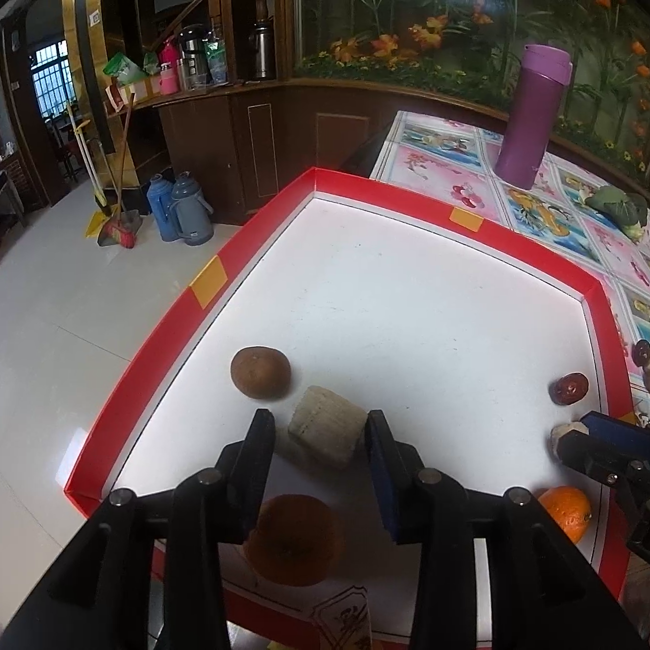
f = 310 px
Q: If the wrist rolled 180 degrees so the camera is upside down, would the beige cut chunk show up to the left or right of the red date?
A: right
Q: Going to the purple flask after the beige cut chunk, would the gripper head right or left?
A: right
Q: If the orange @ [292, 539] were pushed sideways until it fit snugly against the red date, which way would it travel in the photo, left or right?
A: right
Q: Trimming one side off the image so that the purple flask stays in, which side goes, the left or right?
A: left
Q: Scanning the photo from top to bottom, do you reach the orange @ [292, 539] before the purple flask?
A: no
